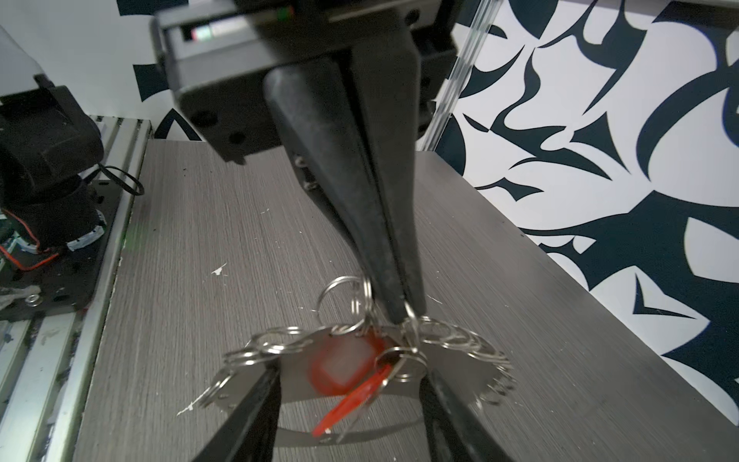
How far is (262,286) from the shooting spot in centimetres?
31.9

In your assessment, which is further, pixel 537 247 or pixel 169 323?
pixel 537 247

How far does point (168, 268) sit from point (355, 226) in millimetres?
317

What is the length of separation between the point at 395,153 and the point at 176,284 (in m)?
0.312

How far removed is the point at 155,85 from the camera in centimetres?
49.1

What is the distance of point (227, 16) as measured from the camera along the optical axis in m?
0.076

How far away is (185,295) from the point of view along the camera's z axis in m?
0.287

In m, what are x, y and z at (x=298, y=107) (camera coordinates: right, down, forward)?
(-0.015, -0.033, 0.072)

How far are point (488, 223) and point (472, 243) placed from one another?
0.104 m

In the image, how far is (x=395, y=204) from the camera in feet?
0.257

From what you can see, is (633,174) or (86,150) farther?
(633,174)

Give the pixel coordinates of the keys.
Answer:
[276, 345]

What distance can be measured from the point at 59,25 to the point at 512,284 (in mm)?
824

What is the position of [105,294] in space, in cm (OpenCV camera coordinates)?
(-25.6, 5.8, 26.7)

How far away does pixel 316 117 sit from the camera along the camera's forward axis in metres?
0.073

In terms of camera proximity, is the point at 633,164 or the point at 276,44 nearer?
the point at 276,44

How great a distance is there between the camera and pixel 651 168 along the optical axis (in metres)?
0.427

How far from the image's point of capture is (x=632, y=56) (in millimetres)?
436
